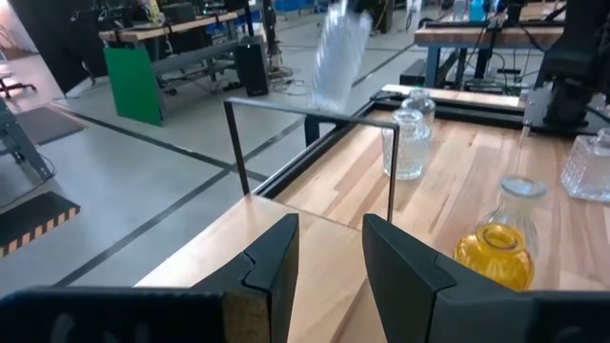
Along the viewing direction, how far away is point [61, 204]? -> 2.04 m
distance from camera to point [132, 180]? -> 2.24 m
How much distance separates the camera from point [131, 45]? -> 2.93 m
Camera distance of point [181, 103]? -> 3.55 m
If I drew a straight line from point [207, 125] to point [181, 103], how long would it be? -> 0.85 m
point [498, 278] vs point [217, 118], which is further away -> point [217, 118]
